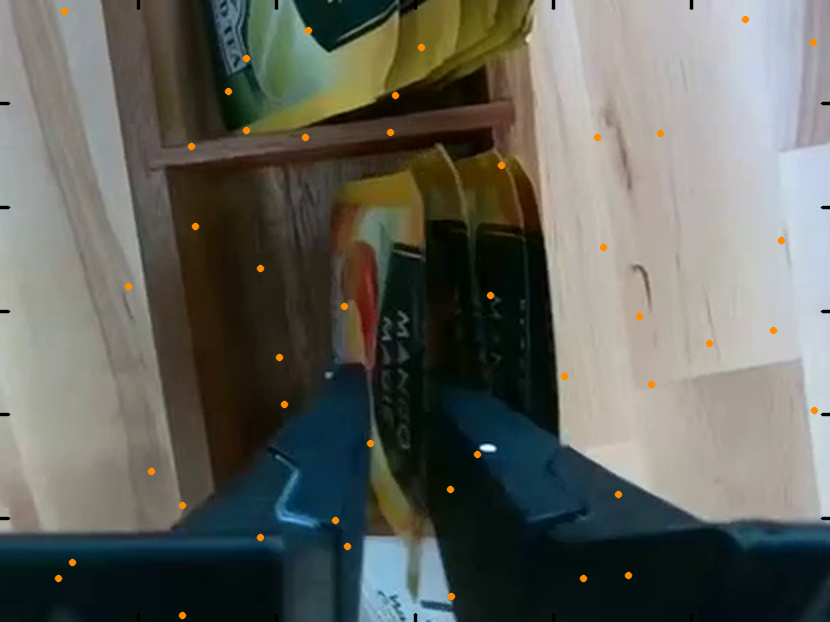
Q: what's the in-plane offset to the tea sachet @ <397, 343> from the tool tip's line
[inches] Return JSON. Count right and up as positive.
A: {"right_in": -0.1, "up_in": 0.5}
